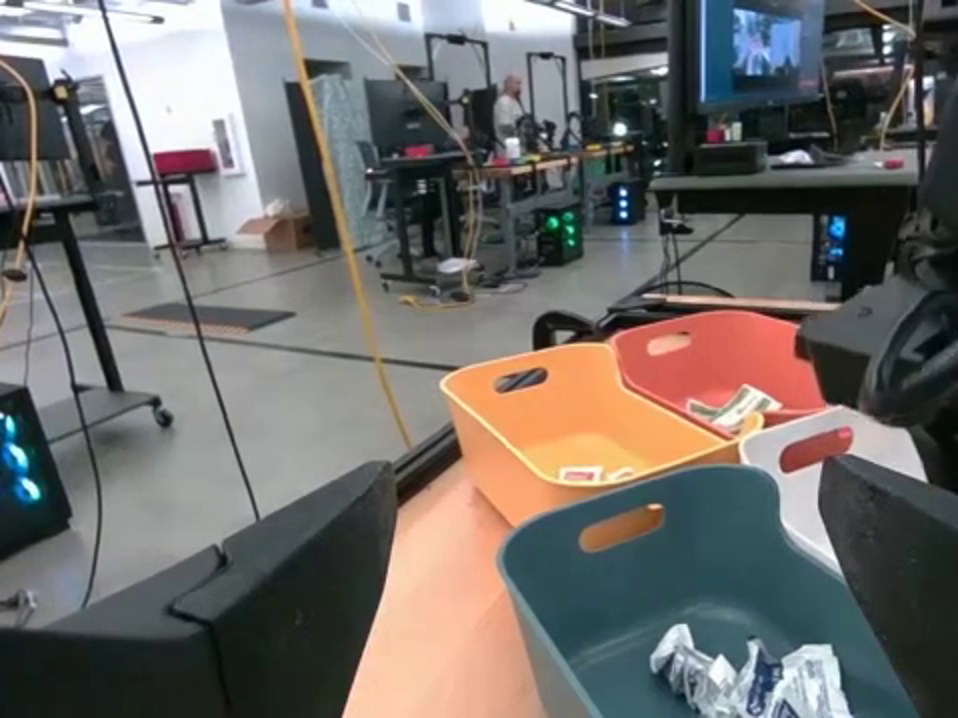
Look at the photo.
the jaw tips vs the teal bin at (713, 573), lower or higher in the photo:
higher
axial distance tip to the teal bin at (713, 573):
18.5 cm
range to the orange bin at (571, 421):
53.1 cm
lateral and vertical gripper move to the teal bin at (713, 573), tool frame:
right 7.8 cm, down 16.1 cm
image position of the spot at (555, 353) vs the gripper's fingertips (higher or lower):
higher
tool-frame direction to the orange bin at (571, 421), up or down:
down
